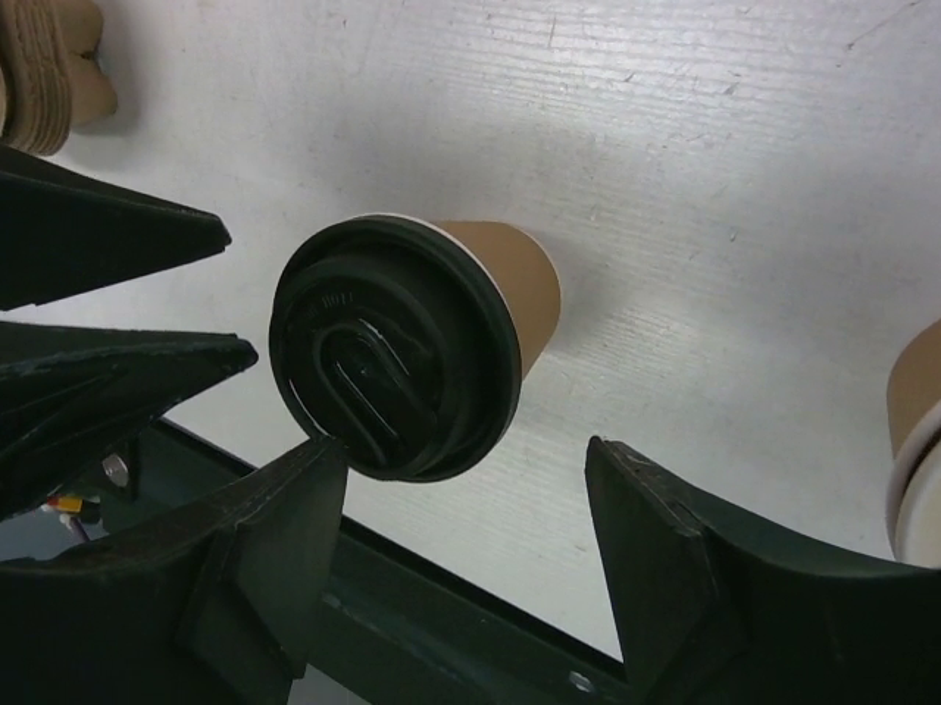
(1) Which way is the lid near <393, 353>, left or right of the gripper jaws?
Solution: It's left for the lid near <393, 353>.
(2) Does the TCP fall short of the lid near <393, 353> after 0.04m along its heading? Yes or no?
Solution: no
